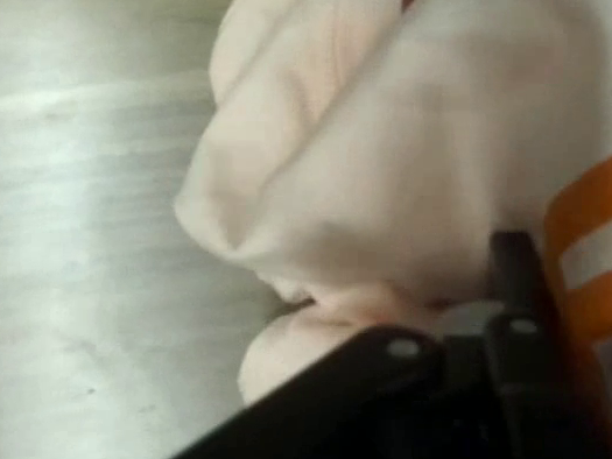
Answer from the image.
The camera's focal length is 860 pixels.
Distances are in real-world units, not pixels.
Between the spot at (x=505, y=334) and the spot at (x=225, y=319), the distance is 12.0 centimeters.
The scene depth at the spot at (x=12, y=56) is 23.0 centimeters.
Straight-line distance, the spot at (x=9, y=101) to the spot at (x=37, y=345): 6.4 centimeters.
The scene depth at the spot at (x=225, y=319) is 23.3 centimeters.
The spot at (x=152, y=373) lies at a distance from the spot at (x=325, y=198) of about 8.8 centimeters.
